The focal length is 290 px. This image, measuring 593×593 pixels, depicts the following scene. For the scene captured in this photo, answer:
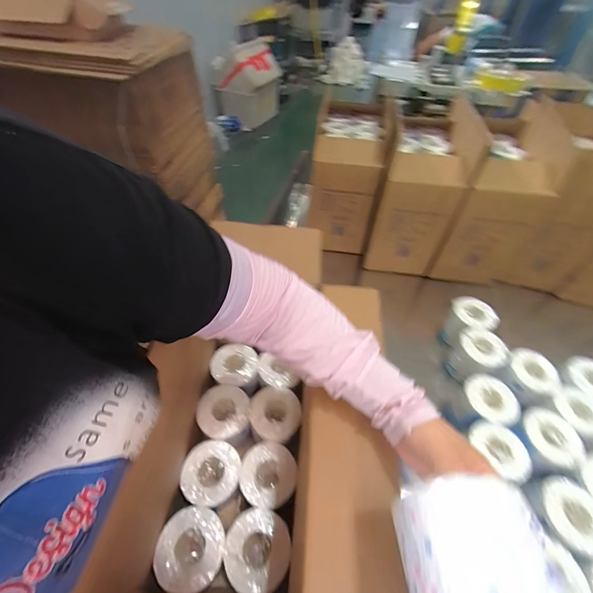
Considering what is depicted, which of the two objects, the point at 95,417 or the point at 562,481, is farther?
the point at 562,481

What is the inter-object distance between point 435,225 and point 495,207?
0.15 meters

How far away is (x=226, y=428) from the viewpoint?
0.53m

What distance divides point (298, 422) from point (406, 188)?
62.8 centimetres

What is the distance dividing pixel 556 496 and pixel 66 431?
716mm

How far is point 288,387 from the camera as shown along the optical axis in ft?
1.95

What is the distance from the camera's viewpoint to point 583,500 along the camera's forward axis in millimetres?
489

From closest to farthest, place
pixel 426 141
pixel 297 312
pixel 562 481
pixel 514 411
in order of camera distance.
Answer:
pixel 297 312 → pixel 562 481 → pixel 514 411 → pixel 426 141

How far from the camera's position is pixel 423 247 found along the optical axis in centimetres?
89.4

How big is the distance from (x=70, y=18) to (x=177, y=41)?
1.035 ft

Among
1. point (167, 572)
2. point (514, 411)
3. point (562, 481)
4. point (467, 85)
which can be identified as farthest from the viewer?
point (467, 85)

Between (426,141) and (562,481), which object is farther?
(426,141)

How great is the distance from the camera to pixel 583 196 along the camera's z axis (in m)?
0.69

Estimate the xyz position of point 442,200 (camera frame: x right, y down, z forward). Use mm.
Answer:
(390, -256, 775)

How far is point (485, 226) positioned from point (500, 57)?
1907 millimetres

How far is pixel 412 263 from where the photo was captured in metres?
0.94

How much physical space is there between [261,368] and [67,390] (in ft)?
1.54

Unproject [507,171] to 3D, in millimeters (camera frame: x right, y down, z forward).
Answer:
(581, -344, 797)

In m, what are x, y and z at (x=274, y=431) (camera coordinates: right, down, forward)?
(-0.040, 0.245, 0.526)

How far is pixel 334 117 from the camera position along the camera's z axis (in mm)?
1002

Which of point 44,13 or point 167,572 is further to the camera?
point 44,13

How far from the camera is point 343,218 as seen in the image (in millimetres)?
936

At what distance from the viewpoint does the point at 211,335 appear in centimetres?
30.1
